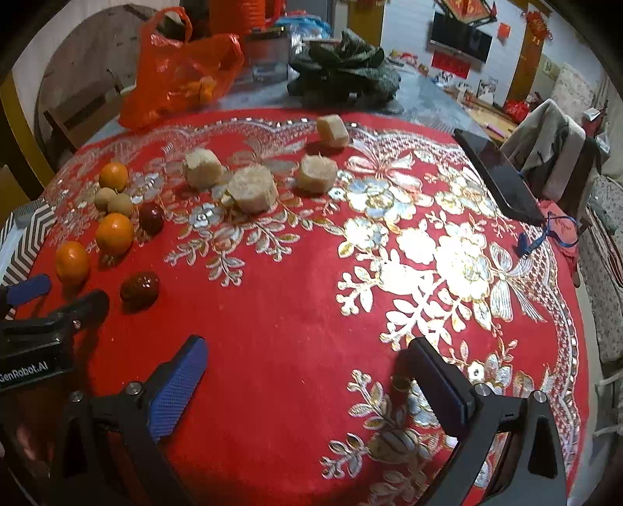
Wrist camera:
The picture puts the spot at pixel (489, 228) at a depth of 157 millimetres.
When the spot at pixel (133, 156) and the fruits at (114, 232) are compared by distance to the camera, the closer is the fruits at (114, 232).
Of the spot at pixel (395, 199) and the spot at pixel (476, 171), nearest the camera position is the spot at pixel (395, 199).
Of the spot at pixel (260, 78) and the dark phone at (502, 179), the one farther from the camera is the spot at pixel (260, 78).
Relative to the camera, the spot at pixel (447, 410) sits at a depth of 65 millimetres.
